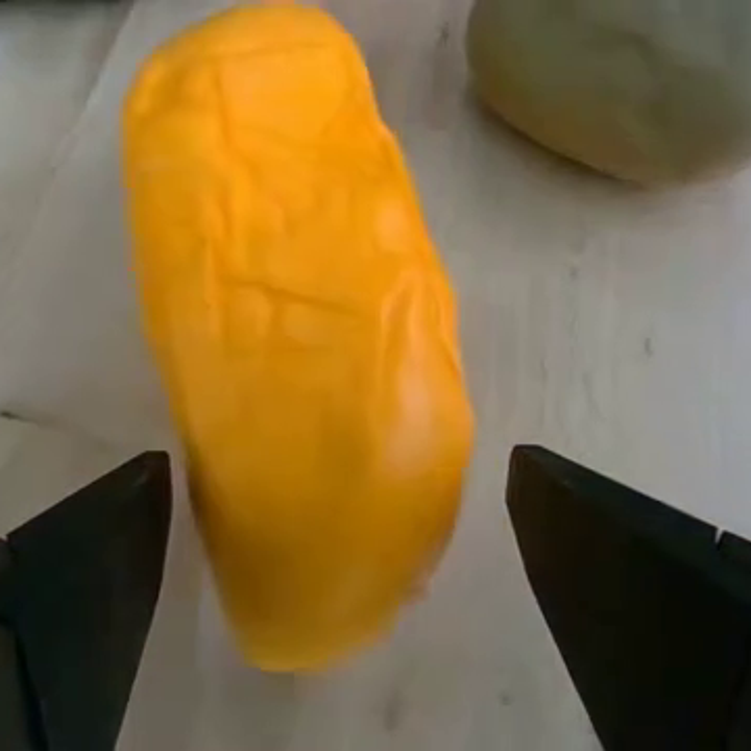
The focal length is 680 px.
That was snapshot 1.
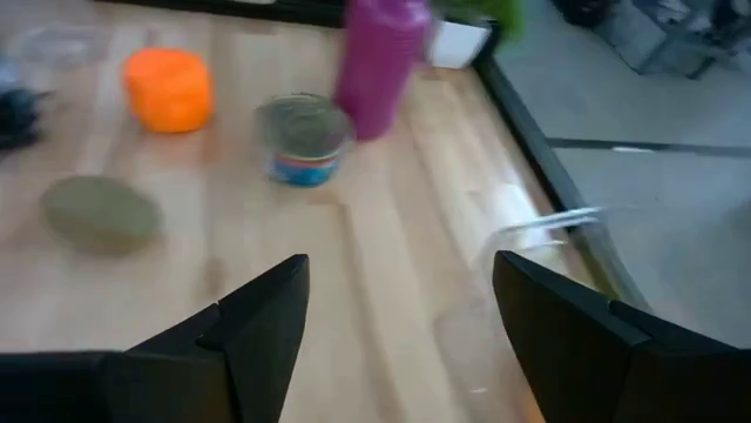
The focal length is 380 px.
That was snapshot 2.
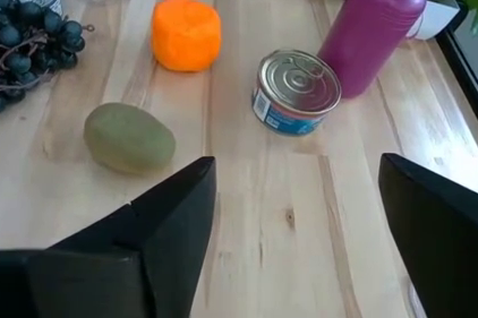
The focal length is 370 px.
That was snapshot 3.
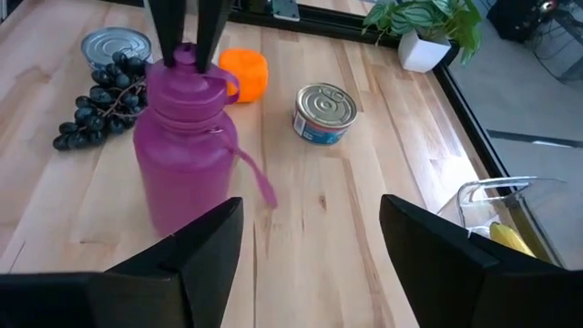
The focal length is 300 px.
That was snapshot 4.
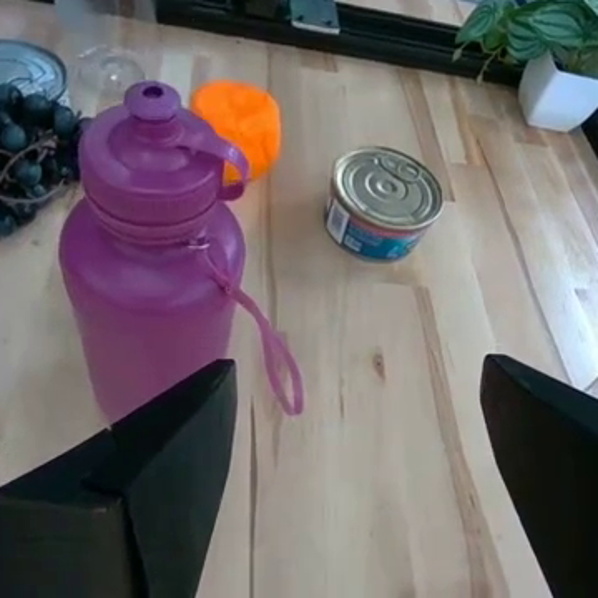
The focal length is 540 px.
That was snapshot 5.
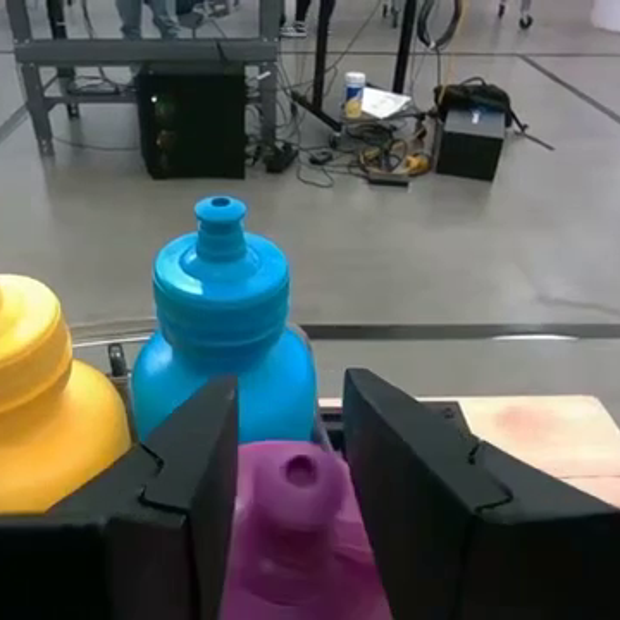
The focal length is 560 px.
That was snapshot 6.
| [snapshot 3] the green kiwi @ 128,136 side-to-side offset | 0.118 meters left |
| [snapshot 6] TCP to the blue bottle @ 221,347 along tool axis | 0.073 meters |
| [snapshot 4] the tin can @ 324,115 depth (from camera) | 0.392 meters |
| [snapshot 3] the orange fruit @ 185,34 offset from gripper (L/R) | 0.092 meters left |
